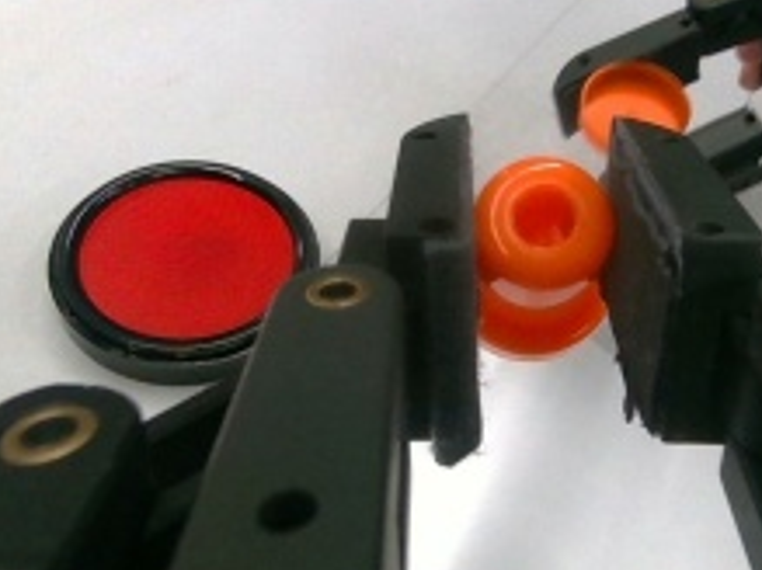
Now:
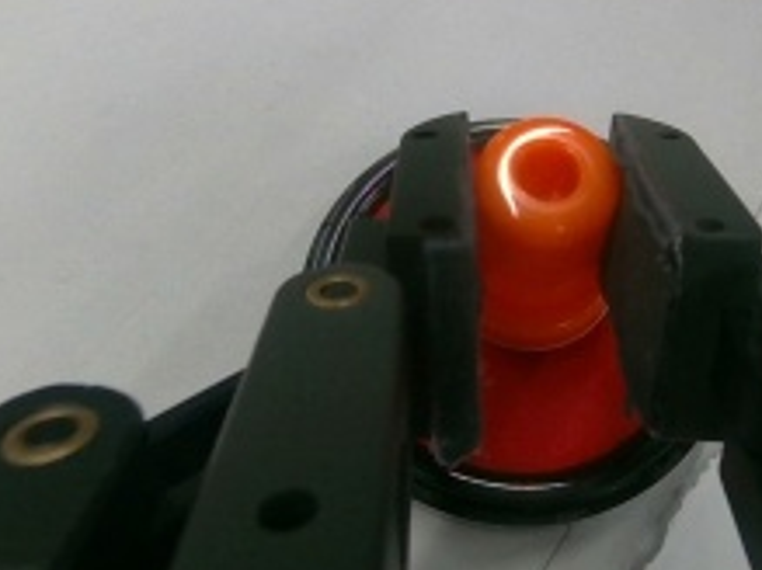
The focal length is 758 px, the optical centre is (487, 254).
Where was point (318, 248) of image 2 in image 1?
[65, 221]
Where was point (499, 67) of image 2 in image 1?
[207, 141]
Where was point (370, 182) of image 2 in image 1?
[105, 189]
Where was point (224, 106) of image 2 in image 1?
[14, 148]
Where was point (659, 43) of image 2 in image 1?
[314, 135]
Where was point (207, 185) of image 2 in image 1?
out of view
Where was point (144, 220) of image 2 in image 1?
out of view
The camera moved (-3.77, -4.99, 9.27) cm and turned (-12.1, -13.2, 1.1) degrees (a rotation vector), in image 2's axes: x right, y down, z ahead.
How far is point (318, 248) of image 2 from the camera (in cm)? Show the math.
Match in image 1: (65, 221)
Lens distortion: small
Corrected for the turn = (65, 221) rotated by (12.1, 13.2, -1.1) degrees = (261, 73)
Parallax in y = 73 − 248 = -175 px
Pixels from centre = 73 − 254 = -181 px
Depth = (focal length × move down − pixels from centre × move ahead) ÷ parallax = (758 × (-4.99) − (-181) × 9.27) ÷ (-175) = (-3782.42 − (-1677.87)) ÷ (-175) = -2104.55 ÷ (-175) = 12.0 cm
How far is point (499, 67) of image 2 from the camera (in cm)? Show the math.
Match in image 1: (207, 141)
Lens distortion: small
Corrected for the turn = (207, 141) rotated by (12.1, 13.2, -1.1) degrees = (380, -16)
Parallax in x = 380 − 499 = -119 px
Pixels from centre = 380 − 487 = -107 px
Depth = (focal length × move right − pixels from centre × move ahead) ÷ parallax = (758 × (-3.77) − (-107) × 9.27) ÷ (-119) = (-2857.66 − (-991.89)) ÷ (-119) = -1865.77 ÷ (-119) = 15.7 cm
